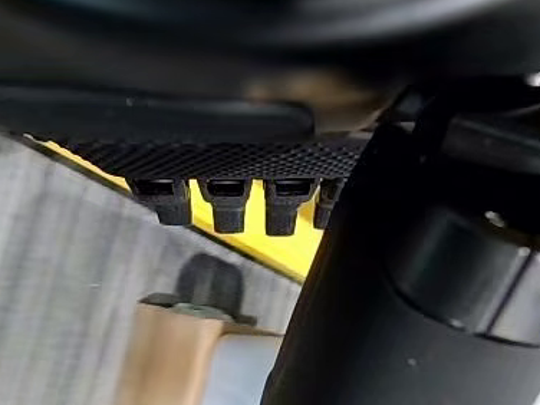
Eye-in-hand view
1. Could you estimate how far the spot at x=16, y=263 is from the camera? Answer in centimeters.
Its depth is about 65.6 centimeters.
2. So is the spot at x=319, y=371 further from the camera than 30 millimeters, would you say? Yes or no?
yes
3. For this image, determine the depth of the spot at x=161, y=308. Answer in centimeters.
75.0 centimeters.
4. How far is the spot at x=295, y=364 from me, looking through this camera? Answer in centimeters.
The depth is 7.4 centimeters.
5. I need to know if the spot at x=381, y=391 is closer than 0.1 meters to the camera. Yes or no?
yes
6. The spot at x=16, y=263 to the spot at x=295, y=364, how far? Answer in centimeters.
Somewhere around 70.6 centimeters.
